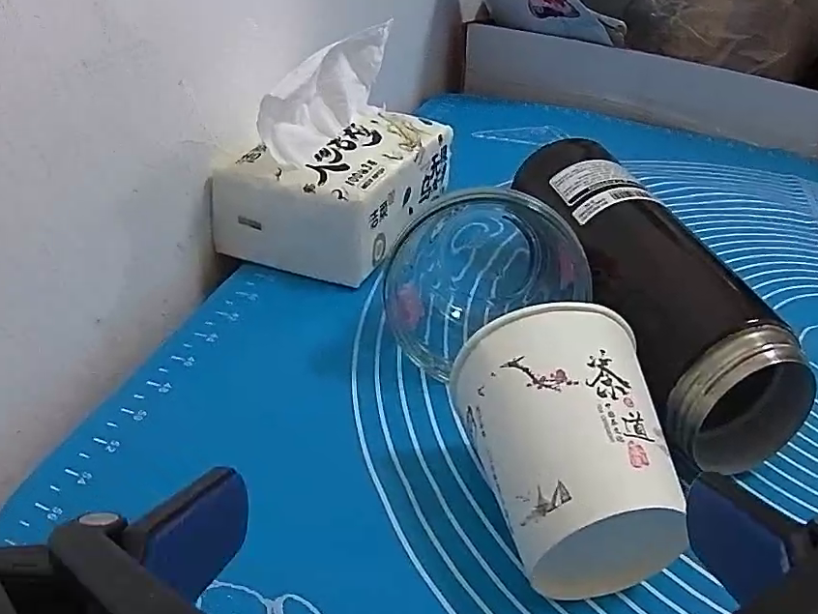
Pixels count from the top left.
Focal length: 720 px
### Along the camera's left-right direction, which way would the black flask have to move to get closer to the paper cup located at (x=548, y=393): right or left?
left

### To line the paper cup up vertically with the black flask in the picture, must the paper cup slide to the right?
yes

